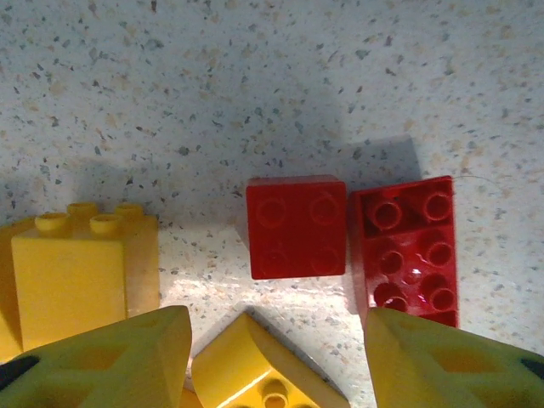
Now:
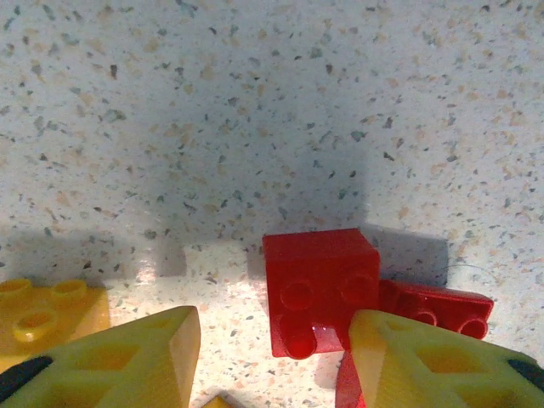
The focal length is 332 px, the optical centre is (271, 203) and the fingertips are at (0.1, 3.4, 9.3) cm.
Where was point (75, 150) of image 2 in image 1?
[121, 76]
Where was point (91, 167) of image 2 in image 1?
[134, 90]
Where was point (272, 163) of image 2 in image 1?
[288, 81]
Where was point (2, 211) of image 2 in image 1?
[61, 132]
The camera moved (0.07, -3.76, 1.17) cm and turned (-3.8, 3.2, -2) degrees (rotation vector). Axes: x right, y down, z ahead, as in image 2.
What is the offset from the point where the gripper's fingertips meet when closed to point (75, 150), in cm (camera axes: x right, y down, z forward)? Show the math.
Match in image 1: (121, 76)
Lens distortion: small
With the camera's turn undone = (121, 76) rotated by (3.8, -3.2, 2) degrees = (98, 40)
Parallax in y = 40 - 150 = -110 px
Pixels from centre = 40 - 203 = -163 px
Depth = (focal length * move down - pixels from centre * move ahead) / parallax = (332 * (-3.76) - (-163) * 1.17) / (-110) = (-1248.32 - (-190.71)) / (-110) = -1057.61 / (-110) = 9.6 cm
Right of the camera = (x - centre x) * depth / focal length = (75 - 271) * 9.6 / 332 = -5.7 cm
Down from the camera = (y - centre y) * depth / focal length = (150 - 203) * 9.6 / 332 = -1.5 cm
Offset = (right, down, depth) - fingertips = (-5.7, -1.5, 9.6) - (0.1, 3.4, 9.3) = (-5.8, -4.9, 0.3) cm
If I closed now, would that point be between the fingertips? no
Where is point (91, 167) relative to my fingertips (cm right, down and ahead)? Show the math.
Match in image 1: (134, 90)
Lens distortion: small
With the camera's turn undone = (134, 90) rotated by (3.8, -3.2, 2) degrees = (112, 56)
Parallax in y = 56 - 167 = -111 px
Pixels from centre = 56 - 203 = -147 px
Depth = (focal length * move down - pixels from centre * move ahead) / parallax = (332 * (-3.76) - (-147) * 1.17) / (-111) = (-1248.32 - (-171.99)) / (-111) = -1076.33 / (-111) = 9.7 cm
Right of the camera = (x - centre x) * depth / focal length = (91 - 271) * 9.7 / 332 = -5.3 cm
Down from the camera = (y - centre y) * depth / focal length = (167 - 203) * 9.7 / 332 = -1.1 cm
Offset = (right, down, depth) - fingertips = (-5.3, -1.1, 9.7) - (0.1, 3.4, 9.3) = (-5.4, -4.5, 0.4) cm
If I closed now, would that point be between the fingertips? no
